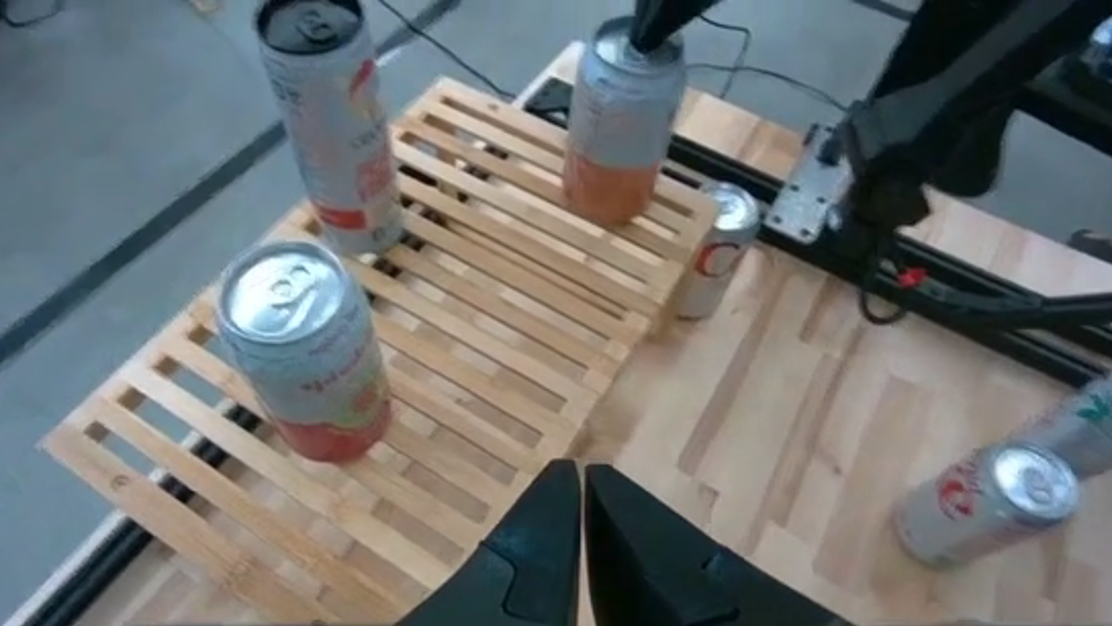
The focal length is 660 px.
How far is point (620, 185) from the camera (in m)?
0.444
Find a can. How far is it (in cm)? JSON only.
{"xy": [317, 48], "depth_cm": 31.7}
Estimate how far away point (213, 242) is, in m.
1.723
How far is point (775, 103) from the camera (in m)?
2.148
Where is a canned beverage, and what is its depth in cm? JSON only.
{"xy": [295, 324], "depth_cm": 27.4}
